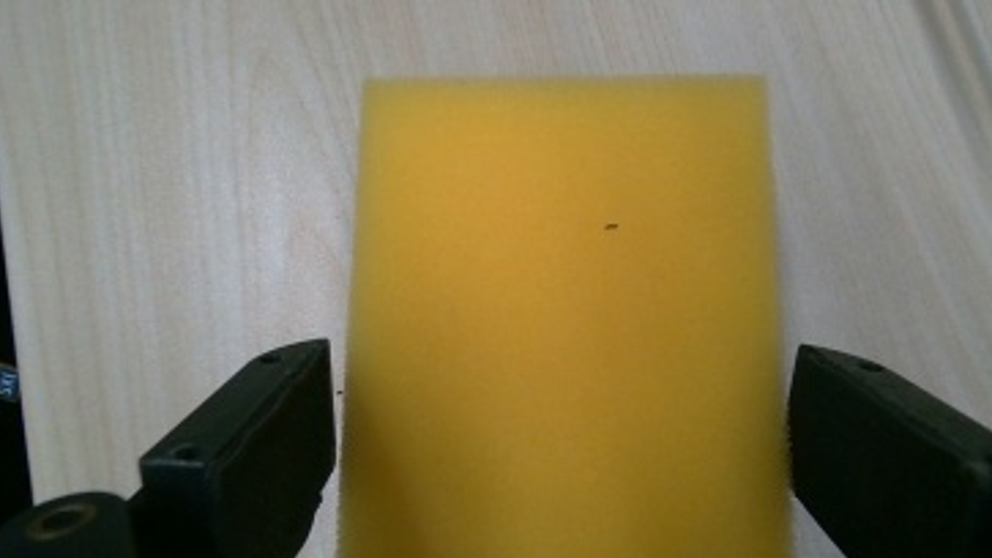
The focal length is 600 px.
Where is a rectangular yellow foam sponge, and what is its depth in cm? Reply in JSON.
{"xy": [567, 488], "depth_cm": 7.9}
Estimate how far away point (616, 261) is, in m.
0.098
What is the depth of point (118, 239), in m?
0.137
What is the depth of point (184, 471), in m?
0.062
